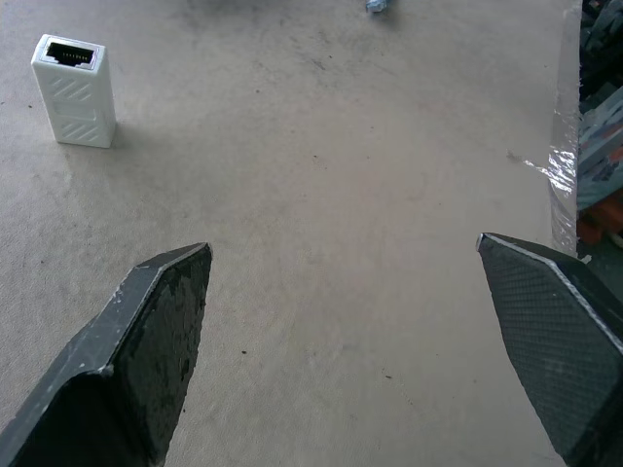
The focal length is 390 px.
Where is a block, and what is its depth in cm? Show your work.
Position in the image: (73, 89)
Endpoints: (67, 39), (80, 145)
Size in pixels = √((80 − 67)² + (145 − 39)²) = 107 px
Physical size ≈ 4.0 cm
Depth = focal length × physical size / size in pixels = 390 × 4.0 / 107 = 14.6 cm
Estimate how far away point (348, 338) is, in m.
0.144
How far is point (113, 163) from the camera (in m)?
0.158
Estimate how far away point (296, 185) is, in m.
0.178
